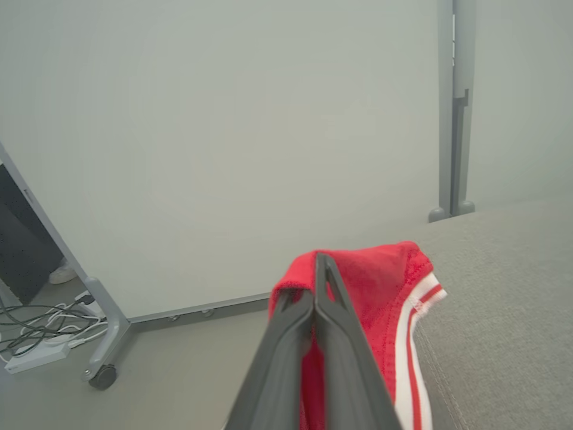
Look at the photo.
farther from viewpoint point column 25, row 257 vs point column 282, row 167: Point column 25, row 257
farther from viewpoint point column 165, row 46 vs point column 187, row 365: Point column 187, row 365
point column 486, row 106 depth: 0.605 m
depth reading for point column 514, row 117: 0.612 m
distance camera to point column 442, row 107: 0.612 m
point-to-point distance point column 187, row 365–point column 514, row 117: 0.980 m
